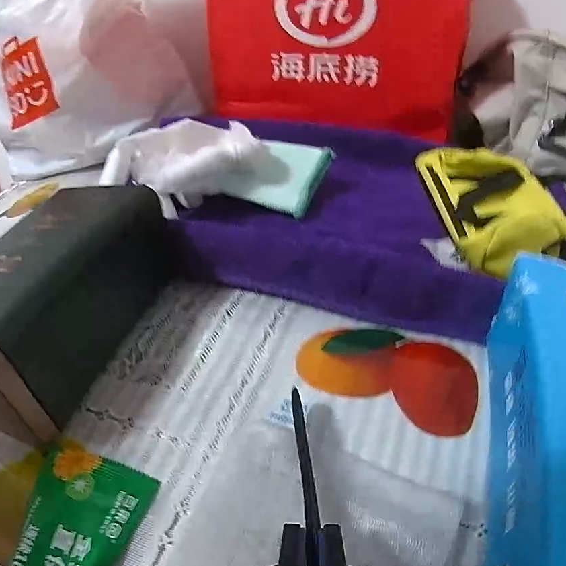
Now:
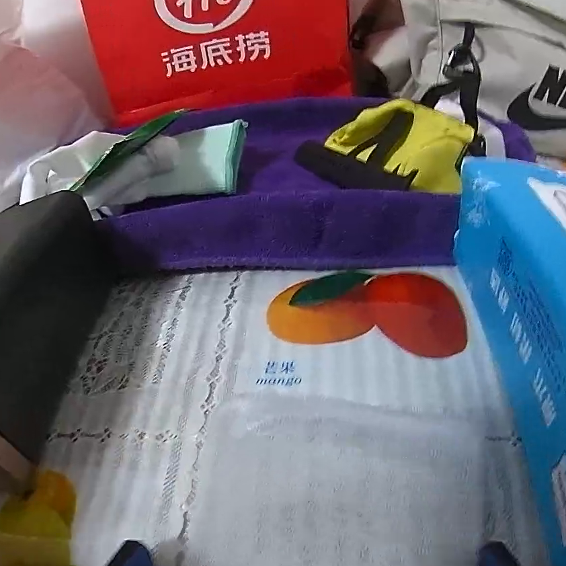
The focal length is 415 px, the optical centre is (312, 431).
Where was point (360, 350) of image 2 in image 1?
[370, 409]
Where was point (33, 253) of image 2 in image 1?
[101, 243]
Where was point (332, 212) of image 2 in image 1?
[382, 272]
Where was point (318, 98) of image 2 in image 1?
[411, 137]
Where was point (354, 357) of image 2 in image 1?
[363, 414]
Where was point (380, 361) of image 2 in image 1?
[384, 424]
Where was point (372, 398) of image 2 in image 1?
[366, 458]
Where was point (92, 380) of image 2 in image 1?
[129, 368]
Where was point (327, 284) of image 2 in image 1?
[361, 337]
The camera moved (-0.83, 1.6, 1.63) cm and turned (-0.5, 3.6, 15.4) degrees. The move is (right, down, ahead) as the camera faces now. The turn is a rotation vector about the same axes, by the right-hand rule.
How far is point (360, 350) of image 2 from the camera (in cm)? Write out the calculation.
Same point in image 1: (370, 409)
Lens distortion: small
Without the rotation = (370, 409) rotated by (0.5, -3.6, -15.4) degrees = (336, 394)
Shift in y = 394 − 350 = 44 px
Pixels from centre = 394 − 431 = -37 px
Depth = (focal length × move down − pixels from centre × move ahead) / shift = (415 × 1.6 − (-37) × 1.63) / 44 = (664 − (-60.31)) / 44 = 724.31 / 44 = 16.5 cm
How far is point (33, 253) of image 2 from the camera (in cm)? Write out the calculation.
Same point in image 1: (101, 243)
Lens distortion: too large to triangulate
Estimated depth ≈ 12.2 cm
